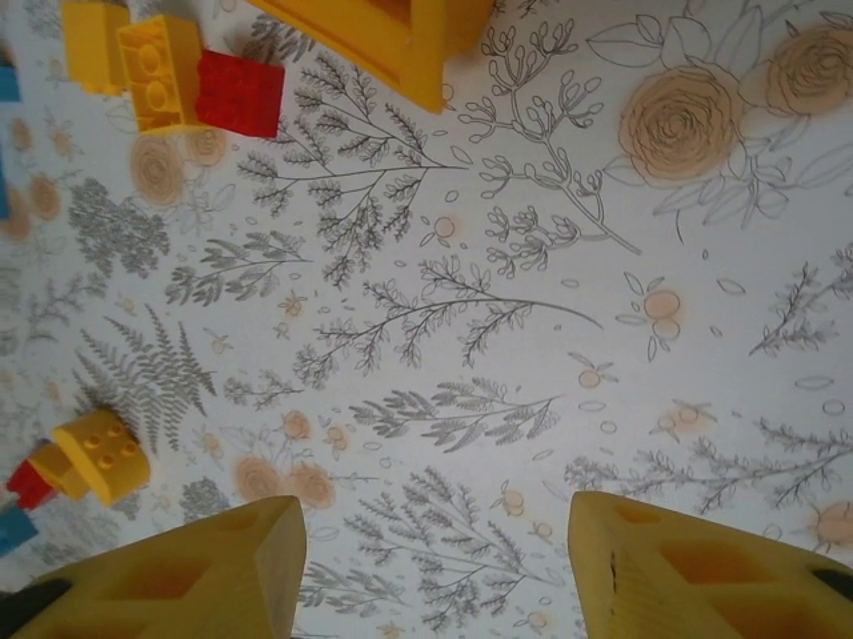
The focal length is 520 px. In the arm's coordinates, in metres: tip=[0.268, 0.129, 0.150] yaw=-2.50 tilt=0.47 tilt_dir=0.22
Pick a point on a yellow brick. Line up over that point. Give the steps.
Yellow brick: at (159, 75)
Spot straight below the gripper: (573, 326)
Offset right in the picture ≈ -0.193 m
Offset up in the picture ≈ 0.112 m
Picture right, in the arm's axes = (cos(yaw), sin(yaw)) = (cos(-2.50), sin(-2.50)) = (-0.801, -0.598)
Picture up, in the arm's axes = (-sin(yaw), cos(yaw)) = (0.598, -0.801)
Move = offset right × picture right + offset up × picture up = -0.193 × (-0.801, -0.598) + 0.112 × (0.598, -0.801) = (0.222, 0.026) m
Goal = tip + move = (0.268, 0.129) + (0.222, 0.026) = (0.490, 0.155) m
Distance to move = √(0.222² + 0.026²) = 0.224 m
Lined up already (within 0.02 m)? 0.224 ≥ 0.02, so no
